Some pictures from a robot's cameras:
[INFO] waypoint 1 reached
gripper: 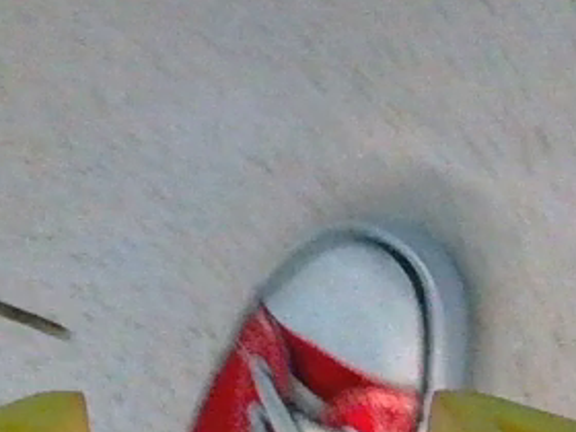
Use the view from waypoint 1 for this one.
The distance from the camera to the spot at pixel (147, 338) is thirty-seven centimetres.
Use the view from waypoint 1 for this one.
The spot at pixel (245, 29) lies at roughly thirty-eight centimetres from the camera.
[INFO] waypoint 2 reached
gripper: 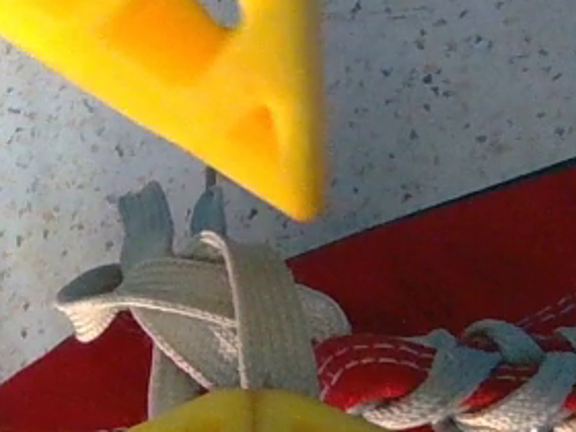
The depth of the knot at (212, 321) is twelve centimetres.
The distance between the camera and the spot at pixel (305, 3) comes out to seven centimetres.
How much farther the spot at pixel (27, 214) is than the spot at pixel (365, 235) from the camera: nine centimetres.
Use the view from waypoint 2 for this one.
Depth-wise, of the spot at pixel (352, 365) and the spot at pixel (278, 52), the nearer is the spot at pixel (278, 52).
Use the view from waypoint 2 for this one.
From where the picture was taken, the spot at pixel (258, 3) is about seven centimetres away.
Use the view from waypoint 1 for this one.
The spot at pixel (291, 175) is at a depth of thirty-six centimetres.
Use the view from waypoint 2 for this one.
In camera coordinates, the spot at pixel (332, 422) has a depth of eight centimetres.
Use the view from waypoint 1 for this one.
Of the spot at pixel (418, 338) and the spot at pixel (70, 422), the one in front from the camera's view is the spot at pixel (70, 422).
